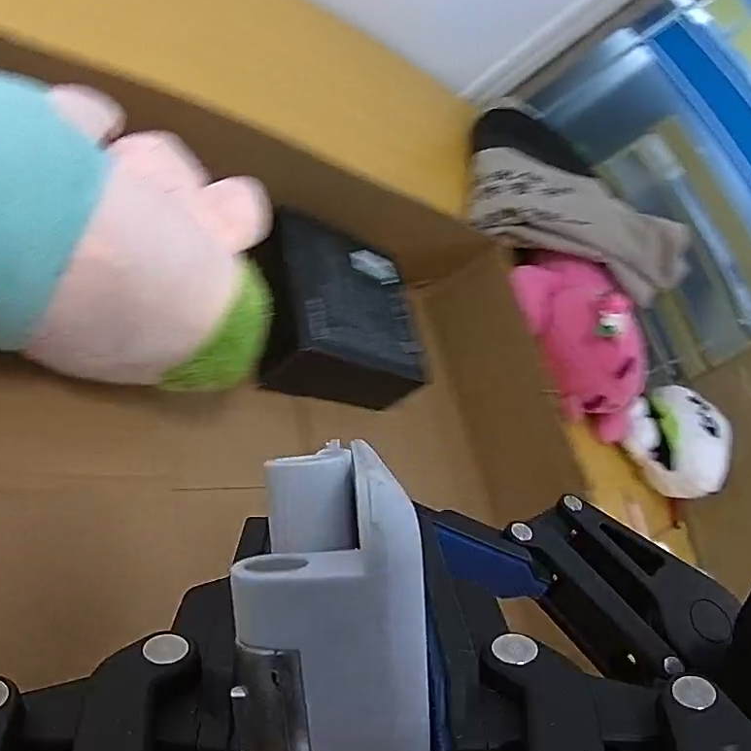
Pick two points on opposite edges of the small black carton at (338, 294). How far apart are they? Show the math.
Physical span ≈ 10.7 cm
Edges: (336, 228), (343, 403)
Span in the image = √((343 - 336)² + (403 - 228)²) = 175 px
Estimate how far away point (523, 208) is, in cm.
64.1
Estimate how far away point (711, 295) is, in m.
0.794
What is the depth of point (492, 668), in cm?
7.1
